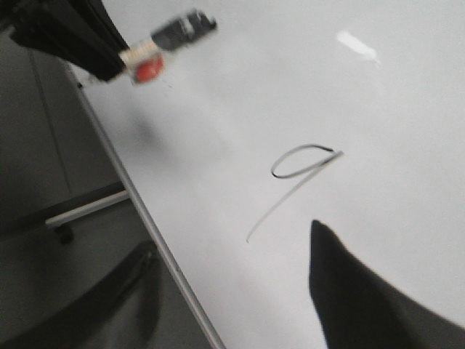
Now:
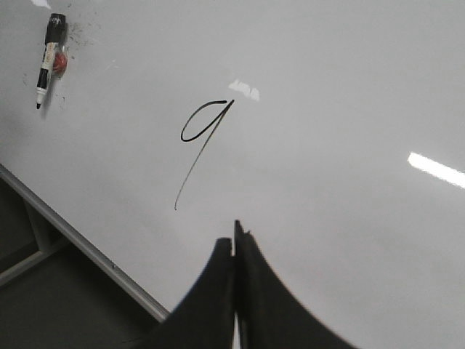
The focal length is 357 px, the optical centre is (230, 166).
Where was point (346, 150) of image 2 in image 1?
out of view
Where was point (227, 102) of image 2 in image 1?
[333, 151]
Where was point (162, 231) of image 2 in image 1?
[229, 257]
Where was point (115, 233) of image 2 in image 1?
[185, 236]
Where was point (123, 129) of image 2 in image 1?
[215, 138]
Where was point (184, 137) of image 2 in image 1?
[275, 172]
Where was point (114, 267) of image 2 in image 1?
[177, 267]
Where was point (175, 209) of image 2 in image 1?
[247, 241]
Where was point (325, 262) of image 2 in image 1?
out of view
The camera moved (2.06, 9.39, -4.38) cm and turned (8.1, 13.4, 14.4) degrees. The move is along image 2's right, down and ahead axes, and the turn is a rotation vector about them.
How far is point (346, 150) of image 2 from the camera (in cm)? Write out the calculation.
Match in image 1: out of view, so can't triangulate
Depth ~ 34.2 cm
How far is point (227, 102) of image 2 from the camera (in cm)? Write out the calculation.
Match in image 1: (333, 151)
Lens distortion: small
With the camera's turn undone = (333, 151) rotated by (-8.1, -13.4, -14.4) degrees = (247, 187)
Parallax in y = 187 - 102 = 85 px
Pixels from centre = 187 - 166 = 21 px
Depth = (focal length * move down - pixels from centre * move ahead) / parallax = (357 * 9.39 - 21 * (-4.38)) / 85 = (3352.23 - (-91.98)) / 85 = 3444.21 / 85 = 40.5 cm
